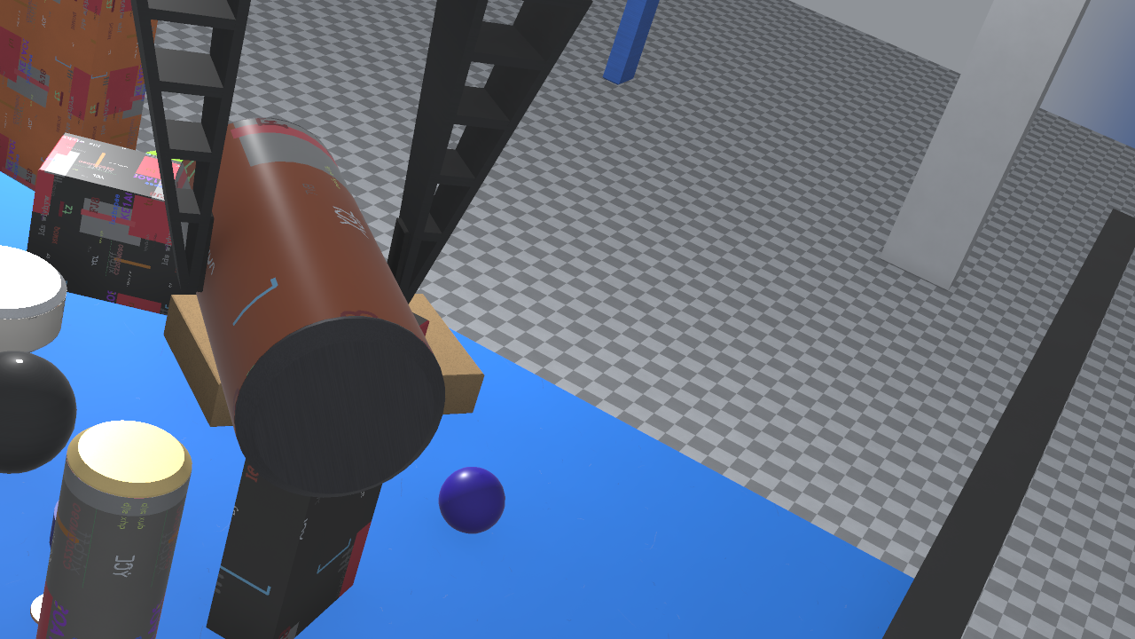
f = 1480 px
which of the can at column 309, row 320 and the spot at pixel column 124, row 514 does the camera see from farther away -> The spot at pixel column 124, row 514 is the farther one.
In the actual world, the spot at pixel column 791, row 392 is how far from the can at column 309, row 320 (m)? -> Straight line: 2.35 m.
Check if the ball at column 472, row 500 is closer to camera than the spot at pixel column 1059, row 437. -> yes
